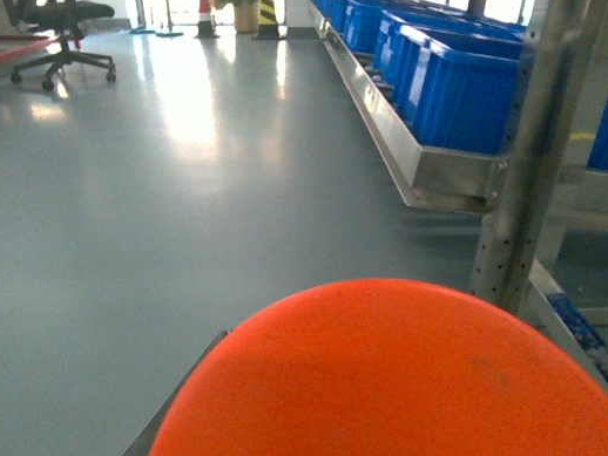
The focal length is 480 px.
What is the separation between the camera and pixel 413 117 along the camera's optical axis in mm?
926

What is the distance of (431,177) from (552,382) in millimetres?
756

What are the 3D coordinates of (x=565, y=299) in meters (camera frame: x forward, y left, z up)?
(0.721, -0.401, -0.110)

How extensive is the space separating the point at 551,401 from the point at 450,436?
0.062 feet

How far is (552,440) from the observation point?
71 mm

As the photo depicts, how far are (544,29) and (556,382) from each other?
0.71 m

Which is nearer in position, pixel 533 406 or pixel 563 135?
pixel 533 406

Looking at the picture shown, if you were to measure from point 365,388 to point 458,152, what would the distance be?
778 millimetres

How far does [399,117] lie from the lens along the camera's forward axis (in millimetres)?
1001

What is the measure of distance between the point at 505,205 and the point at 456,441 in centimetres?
77.8

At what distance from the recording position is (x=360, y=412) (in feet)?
0.24

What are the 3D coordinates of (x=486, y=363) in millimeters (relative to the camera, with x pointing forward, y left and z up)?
(81, -31, -24)

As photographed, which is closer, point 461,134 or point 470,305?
point 470,305

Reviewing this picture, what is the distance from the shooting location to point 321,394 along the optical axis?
0.08 m

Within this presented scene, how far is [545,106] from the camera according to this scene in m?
0.70

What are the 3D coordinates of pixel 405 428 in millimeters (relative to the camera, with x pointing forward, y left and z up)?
(72, -16, -31)

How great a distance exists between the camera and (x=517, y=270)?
825 millimetres

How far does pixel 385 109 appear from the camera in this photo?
104.8 cm

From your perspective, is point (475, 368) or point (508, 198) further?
point (508, 198)

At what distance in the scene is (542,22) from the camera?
65.1cm
